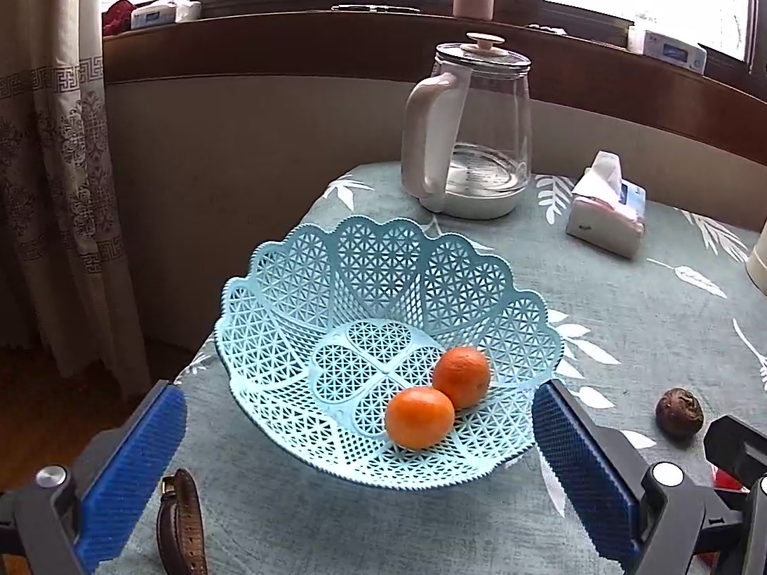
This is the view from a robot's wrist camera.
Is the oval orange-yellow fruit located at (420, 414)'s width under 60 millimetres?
yes
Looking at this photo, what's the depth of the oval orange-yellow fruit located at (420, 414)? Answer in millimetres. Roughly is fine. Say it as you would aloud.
two hundred twenty-nine millimetres
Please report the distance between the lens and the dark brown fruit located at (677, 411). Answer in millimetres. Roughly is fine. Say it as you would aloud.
two hundred thirty-two millimetres
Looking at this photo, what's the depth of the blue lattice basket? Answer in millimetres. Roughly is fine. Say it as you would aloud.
three hundred twenty-two millimetres
